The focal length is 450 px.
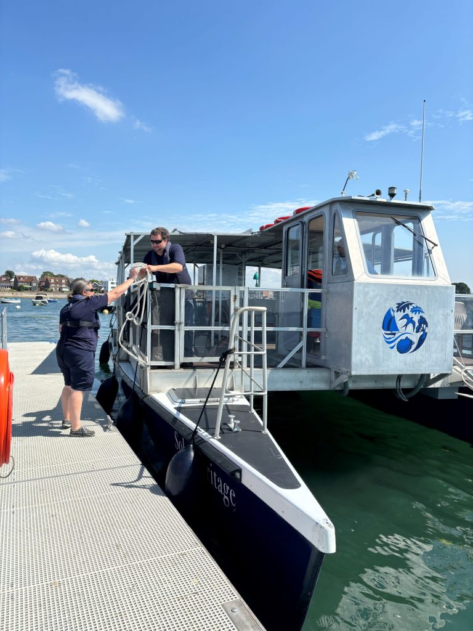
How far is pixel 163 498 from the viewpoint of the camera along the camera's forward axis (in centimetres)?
360

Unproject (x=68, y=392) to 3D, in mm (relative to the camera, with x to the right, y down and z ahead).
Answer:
(-1863, 851, 4965)

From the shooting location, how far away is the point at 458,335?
643 cm

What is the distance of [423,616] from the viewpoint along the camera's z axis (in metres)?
3.43

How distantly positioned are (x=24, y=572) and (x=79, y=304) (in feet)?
8.74

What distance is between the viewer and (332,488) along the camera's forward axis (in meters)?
5.49

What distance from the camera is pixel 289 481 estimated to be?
3229mm

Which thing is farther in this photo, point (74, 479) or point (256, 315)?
point (256, 315)

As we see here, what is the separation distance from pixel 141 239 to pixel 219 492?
6046 millimetres

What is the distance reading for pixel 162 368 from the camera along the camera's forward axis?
18.1 ft

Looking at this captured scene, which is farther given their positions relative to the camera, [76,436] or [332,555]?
[76,436]

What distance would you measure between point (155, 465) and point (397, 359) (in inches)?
136

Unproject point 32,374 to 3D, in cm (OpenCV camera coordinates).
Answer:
(-399, 115, 875)

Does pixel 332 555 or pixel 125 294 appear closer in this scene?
pixel 332 555

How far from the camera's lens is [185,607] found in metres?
2.40

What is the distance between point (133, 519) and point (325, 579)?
5.99 ft

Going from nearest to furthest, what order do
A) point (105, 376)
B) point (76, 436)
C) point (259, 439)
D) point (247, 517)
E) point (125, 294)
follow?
1. point (247, 517)
2. point (259, 439)
3. point (76, 436)
4. point (125, 294)
5. point (105, 376)

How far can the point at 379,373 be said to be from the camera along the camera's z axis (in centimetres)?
525

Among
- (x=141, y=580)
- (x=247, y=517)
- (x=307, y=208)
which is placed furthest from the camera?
(x=307, y=208)

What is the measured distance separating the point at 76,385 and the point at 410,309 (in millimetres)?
3883

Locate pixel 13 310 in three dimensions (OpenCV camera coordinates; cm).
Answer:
(-3694, -87, 7400)

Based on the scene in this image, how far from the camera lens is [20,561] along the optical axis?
2.74m

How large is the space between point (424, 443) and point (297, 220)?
13.3 ft
